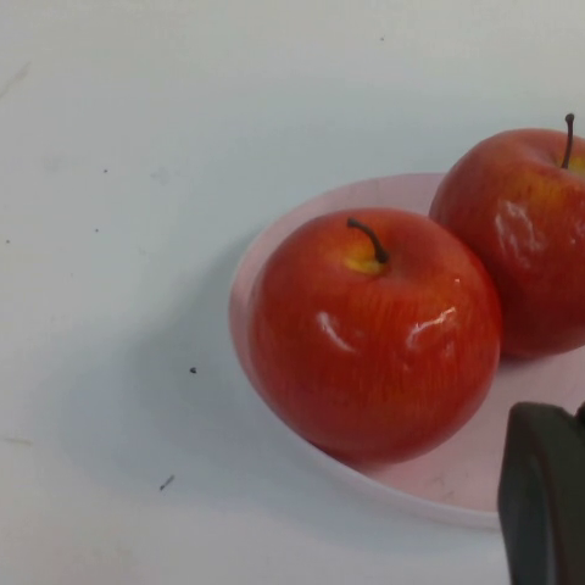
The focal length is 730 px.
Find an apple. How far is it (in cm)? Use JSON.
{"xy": [374, 323], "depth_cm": 20.1}
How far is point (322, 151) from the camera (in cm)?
40.4
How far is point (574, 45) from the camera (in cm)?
49.9
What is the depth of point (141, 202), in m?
0.370
